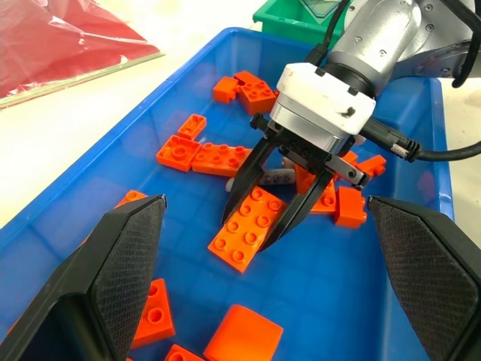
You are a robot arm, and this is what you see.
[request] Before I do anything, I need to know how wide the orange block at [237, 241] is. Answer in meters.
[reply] From the image, the width of the orange block at [237, 241] is estimated at 0.029 m.
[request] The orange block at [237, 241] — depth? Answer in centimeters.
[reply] In camera coordinates, the orange block at [237, 241] has a depth of 20.6 cm.
